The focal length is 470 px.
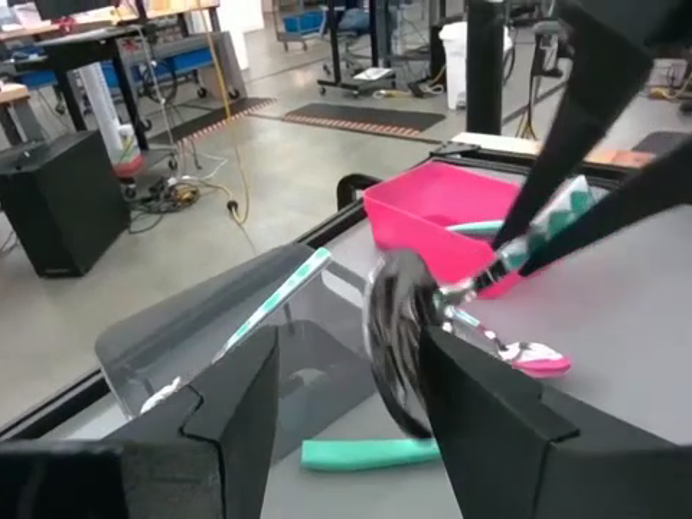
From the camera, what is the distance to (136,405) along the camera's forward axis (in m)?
0.350

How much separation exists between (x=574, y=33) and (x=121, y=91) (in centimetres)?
360.5

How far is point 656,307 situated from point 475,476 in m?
0.430

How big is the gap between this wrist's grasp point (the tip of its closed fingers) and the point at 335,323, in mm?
322

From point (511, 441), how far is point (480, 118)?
79.73 inches

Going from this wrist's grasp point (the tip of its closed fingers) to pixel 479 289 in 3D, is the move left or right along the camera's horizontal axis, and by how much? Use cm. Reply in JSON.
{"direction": "right", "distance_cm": 4.1}

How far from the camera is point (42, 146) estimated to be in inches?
87.61

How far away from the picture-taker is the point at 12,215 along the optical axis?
203.1 cm

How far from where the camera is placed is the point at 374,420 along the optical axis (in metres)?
0.353

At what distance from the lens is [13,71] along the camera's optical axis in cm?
262.9

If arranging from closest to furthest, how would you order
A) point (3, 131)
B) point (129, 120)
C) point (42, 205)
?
point (42, 205), point (3, 131), point (129, 120)

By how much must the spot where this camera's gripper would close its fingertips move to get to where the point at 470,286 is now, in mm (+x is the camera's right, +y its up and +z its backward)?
(38, 12, -42)

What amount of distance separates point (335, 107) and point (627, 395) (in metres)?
4.263

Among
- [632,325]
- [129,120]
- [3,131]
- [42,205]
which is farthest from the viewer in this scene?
[129,120]

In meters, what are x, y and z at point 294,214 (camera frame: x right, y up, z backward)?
(-0.292, 0.253, -2.608)

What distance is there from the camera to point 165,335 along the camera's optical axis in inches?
15.18

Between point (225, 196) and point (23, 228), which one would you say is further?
point (225, 196)

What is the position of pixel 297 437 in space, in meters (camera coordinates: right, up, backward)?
(-0.035, -0.127, -0.330)

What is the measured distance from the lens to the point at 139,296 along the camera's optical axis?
205.0 cm

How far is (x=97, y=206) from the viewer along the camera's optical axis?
2.367 meters

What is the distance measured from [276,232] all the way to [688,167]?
2364mm

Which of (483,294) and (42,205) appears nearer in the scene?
(483,294)

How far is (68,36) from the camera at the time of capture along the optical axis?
2.786 m

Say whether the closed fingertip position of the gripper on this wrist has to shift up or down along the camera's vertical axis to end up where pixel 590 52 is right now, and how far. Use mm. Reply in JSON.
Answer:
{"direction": "up", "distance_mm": 77}

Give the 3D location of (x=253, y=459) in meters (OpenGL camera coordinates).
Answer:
(-0.015, -0.032, -0.074)

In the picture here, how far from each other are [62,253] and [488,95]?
2.028 meters

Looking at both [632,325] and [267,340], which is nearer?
[267,340]
